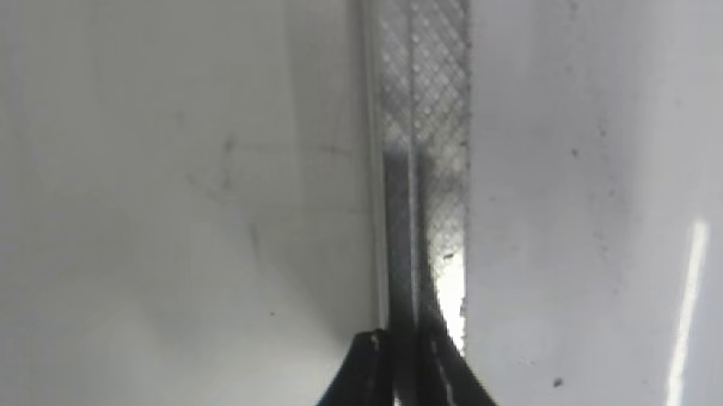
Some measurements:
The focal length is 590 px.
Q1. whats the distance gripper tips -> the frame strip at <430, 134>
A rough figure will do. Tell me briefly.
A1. The Euclidean distance from the gripper fingertips to the frame strip at <430, 134> is 5 centimeters.

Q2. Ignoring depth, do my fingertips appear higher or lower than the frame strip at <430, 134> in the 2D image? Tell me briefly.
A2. The fingertips are lower in the 2D image.

